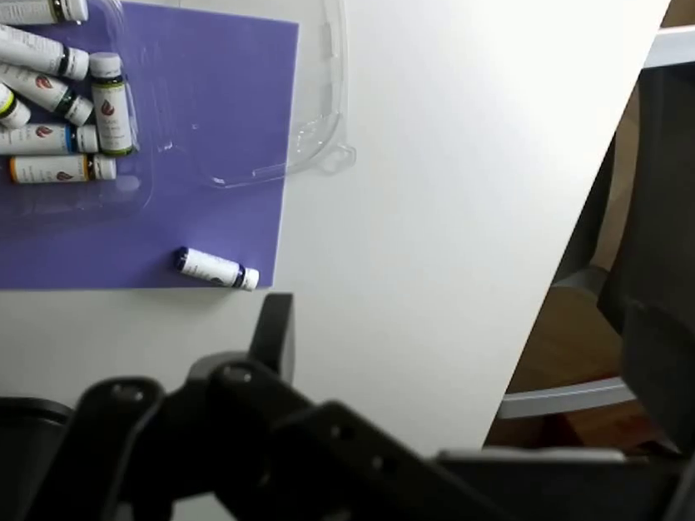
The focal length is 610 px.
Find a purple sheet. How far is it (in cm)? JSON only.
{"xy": [101, 237], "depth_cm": 54.7}
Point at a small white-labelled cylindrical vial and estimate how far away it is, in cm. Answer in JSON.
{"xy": [197, 265], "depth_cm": 56.0}
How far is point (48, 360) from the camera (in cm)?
60.3
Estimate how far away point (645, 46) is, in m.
0.58
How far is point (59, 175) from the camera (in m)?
0.49
